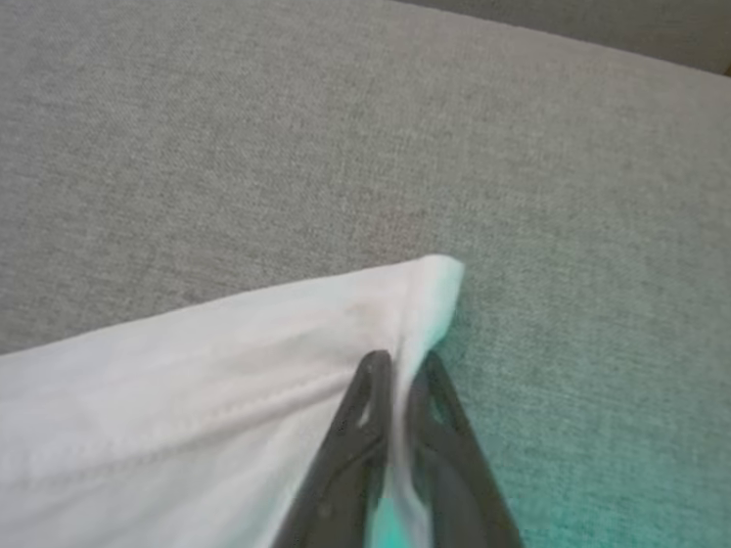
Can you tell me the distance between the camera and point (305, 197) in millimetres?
111

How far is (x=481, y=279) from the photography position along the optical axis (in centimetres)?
10.1

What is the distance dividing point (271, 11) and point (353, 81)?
3.4 centimetres

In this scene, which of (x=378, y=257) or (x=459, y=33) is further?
(x=459, y=33)

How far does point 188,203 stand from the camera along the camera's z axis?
11.0cm

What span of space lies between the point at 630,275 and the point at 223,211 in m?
0.090

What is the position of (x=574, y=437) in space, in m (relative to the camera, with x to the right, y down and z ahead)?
(0.040, 0.031, 0.087)

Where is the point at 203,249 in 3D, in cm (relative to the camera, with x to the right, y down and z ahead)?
(-3.4, -0.5, 10.5)

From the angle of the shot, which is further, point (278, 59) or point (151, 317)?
point (278, 59)

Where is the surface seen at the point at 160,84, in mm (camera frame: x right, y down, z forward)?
(-50, -46, 126)

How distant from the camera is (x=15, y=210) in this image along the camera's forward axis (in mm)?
110

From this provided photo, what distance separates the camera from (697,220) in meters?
0.108

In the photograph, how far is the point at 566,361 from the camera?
9.3 centimetres

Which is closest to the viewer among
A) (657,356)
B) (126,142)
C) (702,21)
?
(657,356)

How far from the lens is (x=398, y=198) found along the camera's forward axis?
111 millimetres

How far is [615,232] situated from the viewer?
10.7cm

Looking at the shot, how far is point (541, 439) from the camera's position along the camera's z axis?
8.7cm

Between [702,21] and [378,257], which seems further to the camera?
[702,21]

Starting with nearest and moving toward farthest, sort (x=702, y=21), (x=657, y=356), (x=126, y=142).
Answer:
(x=657, y=356), (x=126, y=142), (x=702, y=21)

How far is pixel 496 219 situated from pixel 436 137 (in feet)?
0.086

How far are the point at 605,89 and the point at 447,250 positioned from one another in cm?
6.6
